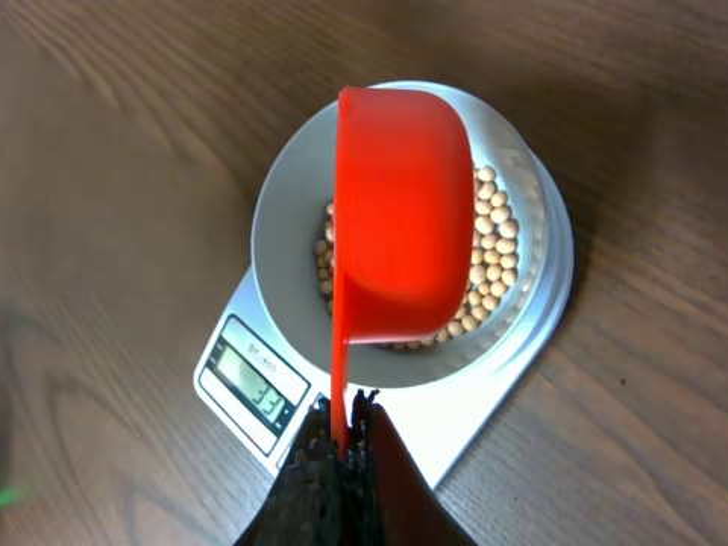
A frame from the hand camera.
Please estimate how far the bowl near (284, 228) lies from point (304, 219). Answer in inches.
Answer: Just about 0.5 in.
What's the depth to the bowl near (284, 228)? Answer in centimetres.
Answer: Close to 22.2 cm.
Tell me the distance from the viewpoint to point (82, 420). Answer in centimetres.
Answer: 36.3 cm from the camera.
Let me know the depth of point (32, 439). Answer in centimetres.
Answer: 38.4 cm.
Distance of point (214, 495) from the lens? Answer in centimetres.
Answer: Looks like 30.9 cm.
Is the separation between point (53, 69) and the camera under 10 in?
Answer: no
